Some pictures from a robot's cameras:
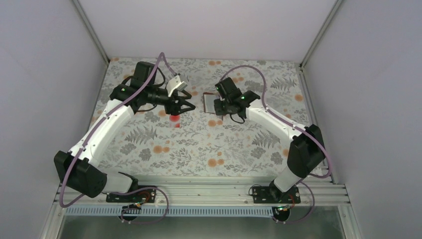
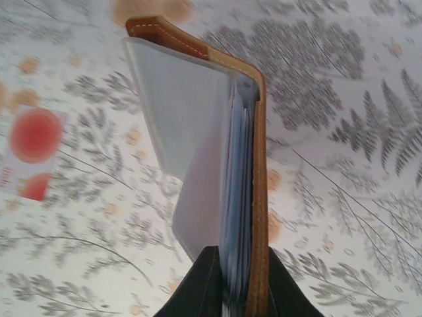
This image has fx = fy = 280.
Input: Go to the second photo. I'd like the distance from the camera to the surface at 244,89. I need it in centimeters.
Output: 8.9cm
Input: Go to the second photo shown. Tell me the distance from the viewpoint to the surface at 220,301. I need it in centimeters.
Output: 7.3cm
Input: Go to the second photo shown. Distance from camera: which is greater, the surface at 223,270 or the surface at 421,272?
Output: The surface at 421,272
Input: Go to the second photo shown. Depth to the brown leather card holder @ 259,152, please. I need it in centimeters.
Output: 8.1cm
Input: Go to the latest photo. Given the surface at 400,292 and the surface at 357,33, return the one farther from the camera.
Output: The surface at 357,33
